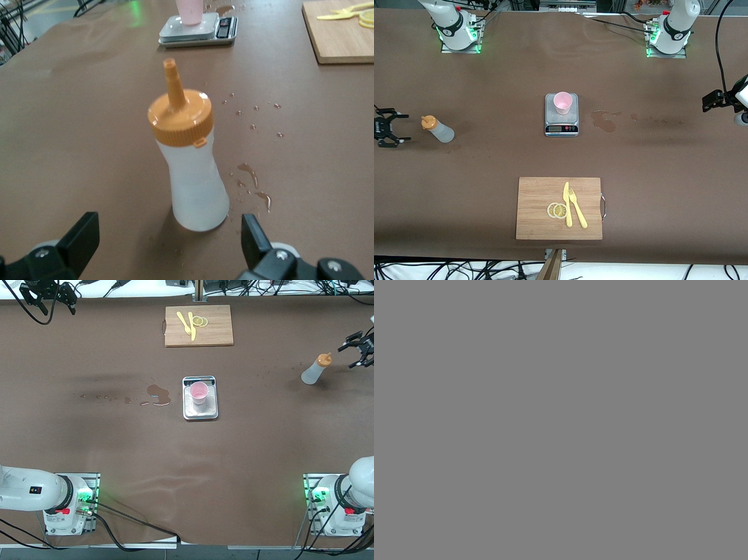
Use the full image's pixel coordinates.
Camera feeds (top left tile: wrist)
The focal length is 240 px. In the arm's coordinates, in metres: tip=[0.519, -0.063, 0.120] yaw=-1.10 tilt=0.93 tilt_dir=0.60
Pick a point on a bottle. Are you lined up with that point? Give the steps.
Bottle: pixel (190, 167)
Spot straight below the gripper: (198, 274)
Error right in the picture ≈ 0.011 m (as if seen from straight overhead; perspective puts the point's pixel left of the landing spot)
Error up in the picture ≈ 0.052 m
Picture right, in the arm's axes = (cos(yaw), sin(yaw)) = (cos(-1.10), sin(-1.10)) = (0.454, -0.891)
Picture up, in the arm's axes = (-sin(yaw), cos(yaw)) = (0.891, 0.454)
Move = error right * picture right + error up * picture up = 0.011 * (0.454, -0.891) + 0.052 * (0.891, 0.454) = (0.051, 0.014) m
Goal = tip + move = (0.519, -0.063) + (0.051, 0.014) = (0.570, -0.049) m
Distance to move = sqrt(0.051^2 + 0.014^2) = 0.053 m
Lined up (within 0.02 m)? 0.053 >= 0.02, so no
